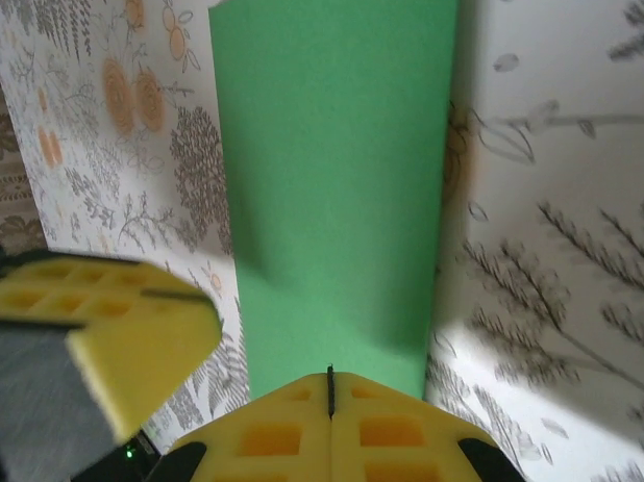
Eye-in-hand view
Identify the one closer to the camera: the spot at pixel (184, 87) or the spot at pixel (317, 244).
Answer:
spot at pixel (317, 244)
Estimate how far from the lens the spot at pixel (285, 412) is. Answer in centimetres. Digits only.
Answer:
7.2
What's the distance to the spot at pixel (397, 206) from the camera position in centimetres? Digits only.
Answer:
10.3
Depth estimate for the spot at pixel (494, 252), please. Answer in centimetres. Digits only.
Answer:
8.8
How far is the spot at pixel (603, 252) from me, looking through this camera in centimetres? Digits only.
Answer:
7.2
